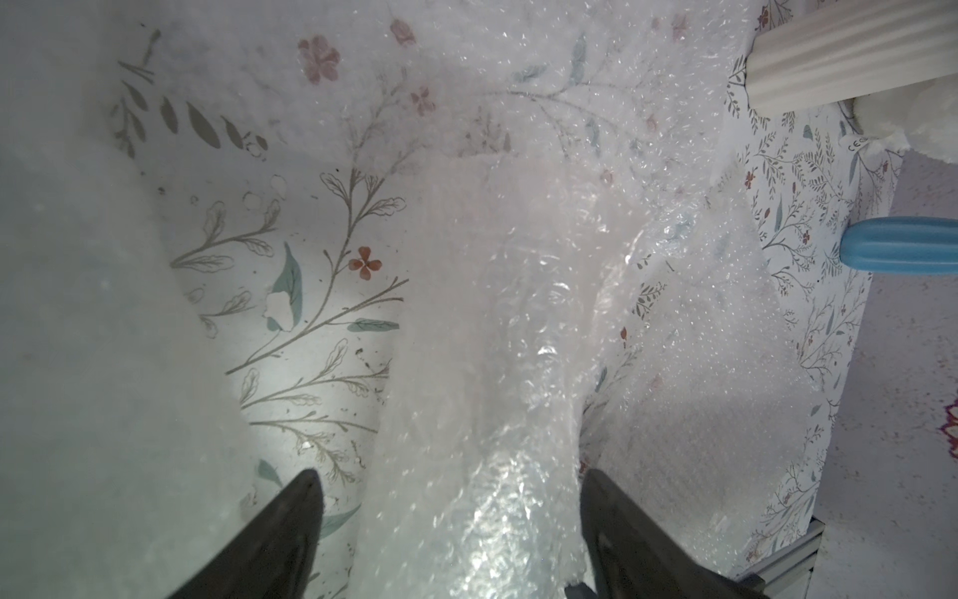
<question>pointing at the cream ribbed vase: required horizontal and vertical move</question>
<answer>Right: 0.244 meters and up: 0.110 meters</answer>
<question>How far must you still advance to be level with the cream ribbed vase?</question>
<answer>0.206 meters</answer>
